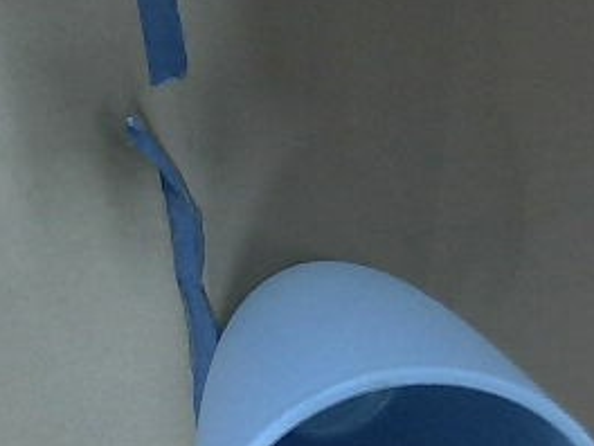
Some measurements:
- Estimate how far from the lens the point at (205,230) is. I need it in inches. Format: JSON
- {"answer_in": 10.6}
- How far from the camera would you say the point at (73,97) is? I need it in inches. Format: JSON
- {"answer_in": 10.1}
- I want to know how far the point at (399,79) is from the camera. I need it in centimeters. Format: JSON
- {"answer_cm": 26.7}
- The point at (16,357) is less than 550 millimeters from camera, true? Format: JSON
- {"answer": true}
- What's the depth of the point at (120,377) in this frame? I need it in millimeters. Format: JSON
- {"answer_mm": 277}
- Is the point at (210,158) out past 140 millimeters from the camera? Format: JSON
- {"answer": true}
